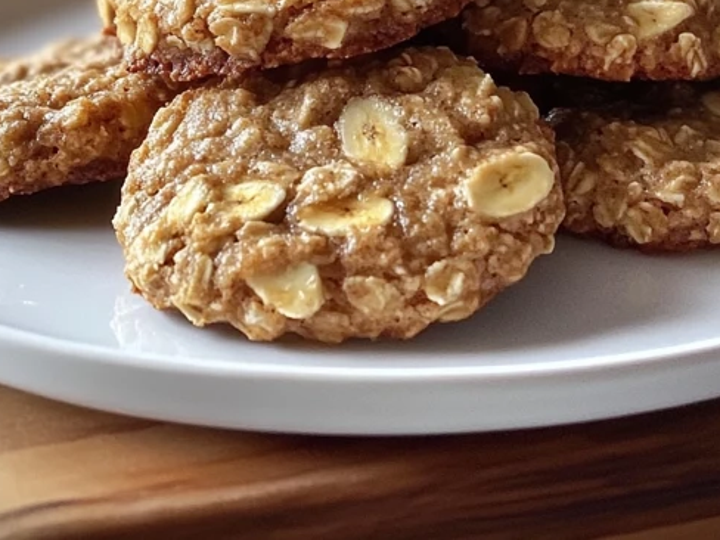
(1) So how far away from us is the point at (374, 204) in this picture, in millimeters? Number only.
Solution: 427
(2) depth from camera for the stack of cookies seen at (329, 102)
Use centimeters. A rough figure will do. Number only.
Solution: 45
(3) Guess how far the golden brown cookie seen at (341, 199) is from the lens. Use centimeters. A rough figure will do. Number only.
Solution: 43
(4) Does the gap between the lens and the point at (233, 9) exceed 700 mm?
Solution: no
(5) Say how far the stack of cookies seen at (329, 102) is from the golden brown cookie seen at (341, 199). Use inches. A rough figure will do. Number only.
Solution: 1
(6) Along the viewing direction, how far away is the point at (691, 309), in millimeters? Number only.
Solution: 430
